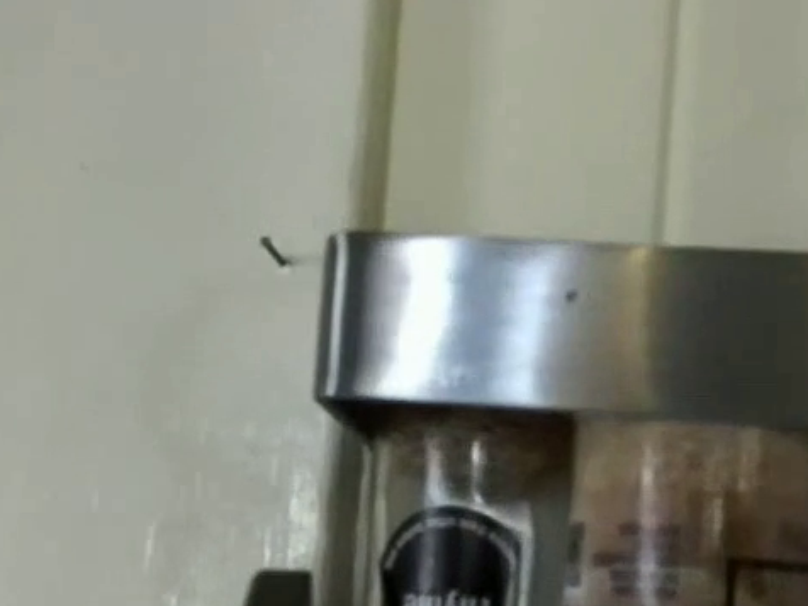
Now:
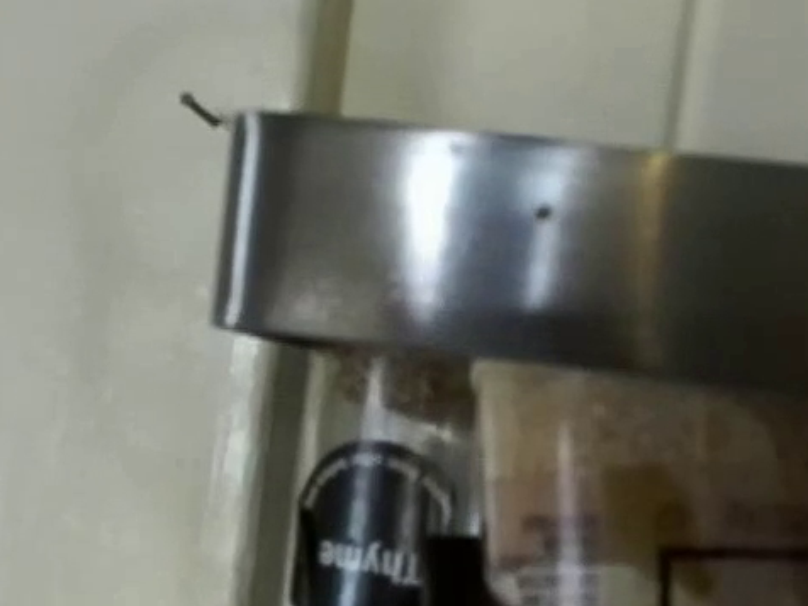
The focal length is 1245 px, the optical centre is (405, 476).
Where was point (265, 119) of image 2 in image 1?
[350, 236]
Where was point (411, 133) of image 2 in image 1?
[467, 240]
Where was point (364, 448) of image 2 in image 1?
[433, 514]
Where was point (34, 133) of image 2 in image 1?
[131, 279]
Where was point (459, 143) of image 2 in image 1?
[504, 247]
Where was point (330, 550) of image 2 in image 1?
[412, 602]
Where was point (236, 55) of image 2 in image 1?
[299, 211]
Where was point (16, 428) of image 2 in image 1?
[117, 528]
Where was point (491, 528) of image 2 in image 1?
moved
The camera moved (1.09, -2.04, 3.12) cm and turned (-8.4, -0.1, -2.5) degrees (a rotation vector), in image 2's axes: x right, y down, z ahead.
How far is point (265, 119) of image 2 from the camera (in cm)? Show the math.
Same point in image 1: (350, 236)
Lens distortion: small
Without the rotation = (350, 236) rotated by (8.4, 0.1, 2.5) degrees = (365, 38)
Shift in x = 365 - 265 = 100 px
Pixels from centre = 365 - 405 = -40 px
Depth = (focal length * move right - pixels from centre * move ahead) / shift = (1245 * 1.09 - (-40) * 3.12) / 100 = (1357.05 - (-124.8)) / 100 = 1481.85 / 100 = 14.8 cm
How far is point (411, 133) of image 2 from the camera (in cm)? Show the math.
Same point in image 1: (467, 240)
Lens distortion: small
Without the rotation = (467, 240) rotated by (8.4, 0.1, 2.5) degrees = (486, 47)
Shift in y = 47 - 133 = -86 px
Pixels from centre = 47 - 476 = -429 px
Depth = (focal length * move down - pixels from centre * move ahead) / shift = (1245 * (-2.04) - (-429) * 3.12) / (-86) = (-2539.8 - (-1338.48)) / (-86) = -1201.32 / (-86) = 14.0 cm
